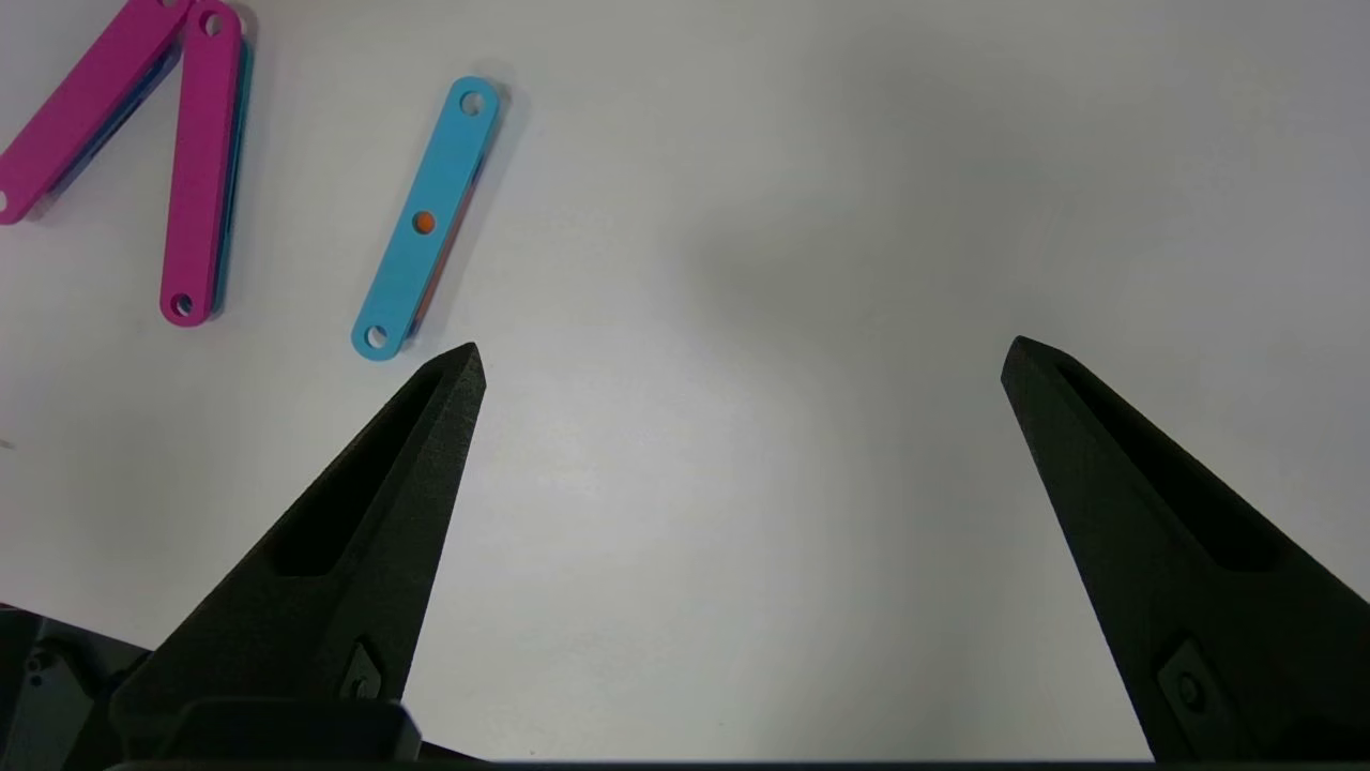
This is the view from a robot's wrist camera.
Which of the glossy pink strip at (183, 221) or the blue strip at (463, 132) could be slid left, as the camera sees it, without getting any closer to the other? the glossy pink strip
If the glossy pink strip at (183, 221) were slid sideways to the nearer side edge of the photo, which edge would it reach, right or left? left
